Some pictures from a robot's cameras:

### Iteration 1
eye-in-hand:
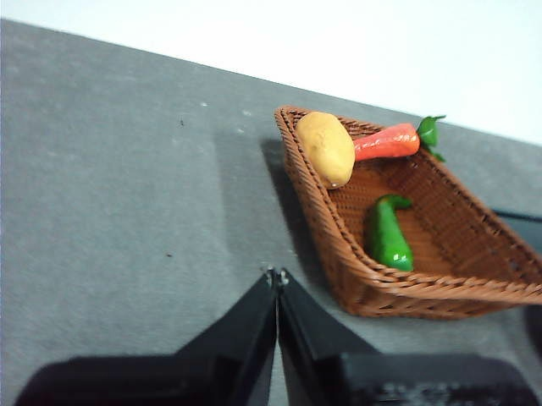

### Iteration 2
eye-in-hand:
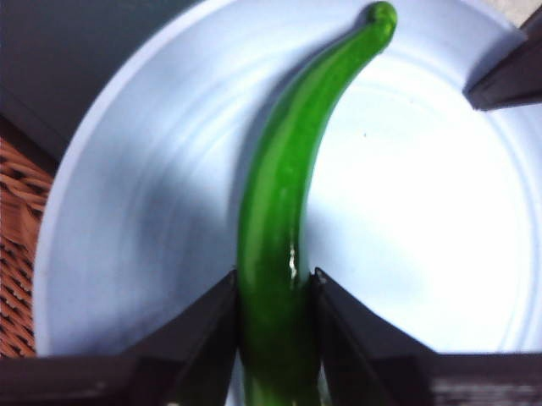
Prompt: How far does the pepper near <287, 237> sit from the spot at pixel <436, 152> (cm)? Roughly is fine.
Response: 10

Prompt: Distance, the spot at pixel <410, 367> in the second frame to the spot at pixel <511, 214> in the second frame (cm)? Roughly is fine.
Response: 14

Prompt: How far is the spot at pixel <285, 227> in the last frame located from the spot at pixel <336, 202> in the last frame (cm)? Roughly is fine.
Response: 6

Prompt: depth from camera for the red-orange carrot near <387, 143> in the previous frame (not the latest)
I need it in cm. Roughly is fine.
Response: 45

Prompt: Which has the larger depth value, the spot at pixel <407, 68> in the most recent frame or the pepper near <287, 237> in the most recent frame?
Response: spot at pixel <407, 68> in the most recent frame

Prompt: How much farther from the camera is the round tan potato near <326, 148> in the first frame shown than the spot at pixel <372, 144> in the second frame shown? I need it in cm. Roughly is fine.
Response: 22

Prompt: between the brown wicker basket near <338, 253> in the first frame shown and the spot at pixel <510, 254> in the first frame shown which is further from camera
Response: spot at pixel <510, 254> in the first frame shown

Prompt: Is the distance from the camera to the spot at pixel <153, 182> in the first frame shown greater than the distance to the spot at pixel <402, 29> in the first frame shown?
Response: no

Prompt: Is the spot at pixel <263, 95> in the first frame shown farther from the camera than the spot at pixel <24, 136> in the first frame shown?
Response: yes

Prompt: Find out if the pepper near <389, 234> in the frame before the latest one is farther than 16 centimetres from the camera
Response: yes

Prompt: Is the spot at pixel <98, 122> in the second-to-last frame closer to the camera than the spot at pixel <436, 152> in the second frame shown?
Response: no

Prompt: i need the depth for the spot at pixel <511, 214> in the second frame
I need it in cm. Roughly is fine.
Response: 18

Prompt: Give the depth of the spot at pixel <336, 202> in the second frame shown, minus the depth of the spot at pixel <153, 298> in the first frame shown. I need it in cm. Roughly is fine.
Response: -9

